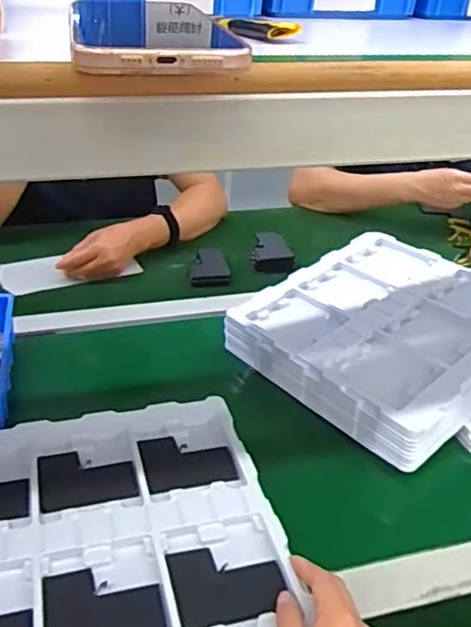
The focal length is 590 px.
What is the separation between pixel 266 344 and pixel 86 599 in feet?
1.18

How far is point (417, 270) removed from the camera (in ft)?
2.85

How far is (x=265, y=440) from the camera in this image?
658 millimetres

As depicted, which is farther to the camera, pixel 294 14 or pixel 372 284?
pixel 372 284

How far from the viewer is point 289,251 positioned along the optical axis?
998mm

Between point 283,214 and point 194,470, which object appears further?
point 283,214

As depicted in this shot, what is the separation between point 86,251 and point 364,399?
0.48 meters

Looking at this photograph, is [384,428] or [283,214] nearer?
[384,428]

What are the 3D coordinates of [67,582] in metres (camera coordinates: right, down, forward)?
(-0.137, 0.215, 0.490)

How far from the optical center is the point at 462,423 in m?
0.69

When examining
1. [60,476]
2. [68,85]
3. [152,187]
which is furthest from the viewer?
[152,187]

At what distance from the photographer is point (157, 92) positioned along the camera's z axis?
26.9 cm

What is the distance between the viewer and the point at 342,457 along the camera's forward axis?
26.70 inches

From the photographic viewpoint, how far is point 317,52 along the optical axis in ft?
1.50

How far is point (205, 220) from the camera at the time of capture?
1.06 metres

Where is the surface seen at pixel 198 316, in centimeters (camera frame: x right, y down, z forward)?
(-5.6, 0.1, 85.7)

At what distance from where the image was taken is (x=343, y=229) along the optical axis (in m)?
1.15

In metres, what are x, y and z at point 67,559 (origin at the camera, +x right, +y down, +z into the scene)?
(-0.142, 0.203, 0.504)

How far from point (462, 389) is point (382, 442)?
10.4 centimetres

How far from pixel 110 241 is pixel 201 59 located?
0.69 meters

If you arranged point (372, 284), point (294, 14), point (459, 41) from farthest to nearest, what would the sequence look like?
point (372, 284) > point (459, 41) > point (294, 14)

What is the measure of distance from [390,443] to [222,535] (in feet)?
0.68

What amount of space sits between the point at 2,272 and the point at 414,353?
24.30 inches
